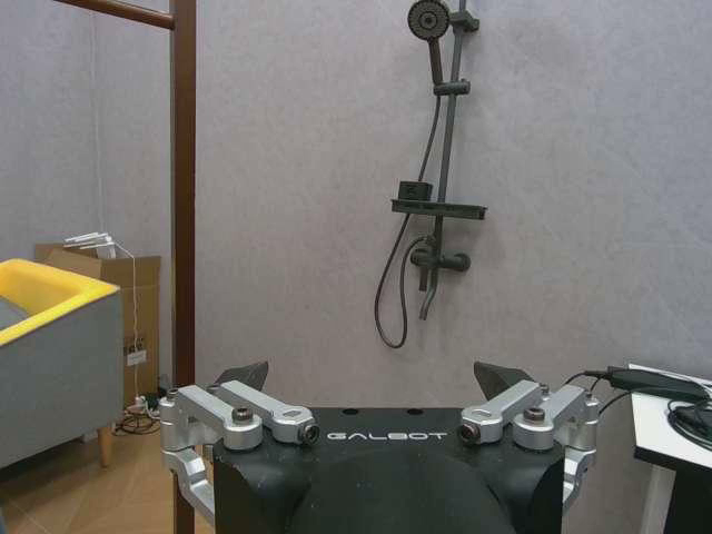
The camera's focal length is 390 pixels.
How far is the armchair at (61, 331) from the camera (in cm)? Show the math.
Physical size ≈ 62.2 cm
Edge pixels: (61, 269), (61, 443)
Apparent size = 443 - 269 = 174 px
Distance = focal length * physical size / apparent size = 390 * 62.2 / 174 = 139.4 cm
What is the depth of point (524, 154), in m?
1.076
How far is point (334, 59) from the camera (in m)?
1.345
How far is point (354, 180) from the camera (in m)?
1.349
